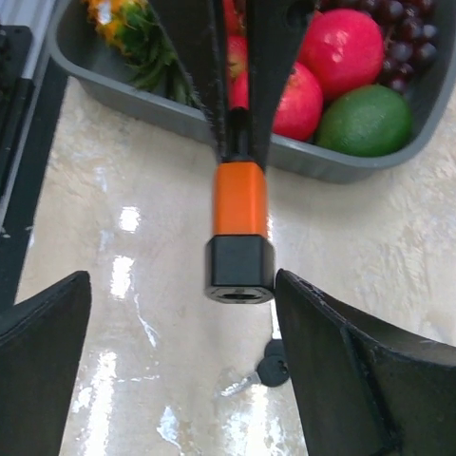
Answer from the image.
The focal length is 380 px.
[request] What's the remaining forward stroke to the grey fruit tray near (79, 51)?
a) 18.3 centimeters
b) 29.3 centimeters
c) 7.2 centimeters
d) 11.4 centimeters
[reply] b
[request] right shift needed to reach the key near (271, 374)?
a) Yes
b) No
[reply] a
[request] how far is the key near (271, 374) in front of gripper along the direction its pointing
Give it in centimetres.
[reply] 1.5 centimeters.
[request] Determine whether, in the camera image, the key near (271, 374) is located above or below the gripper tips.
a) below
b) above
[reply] a
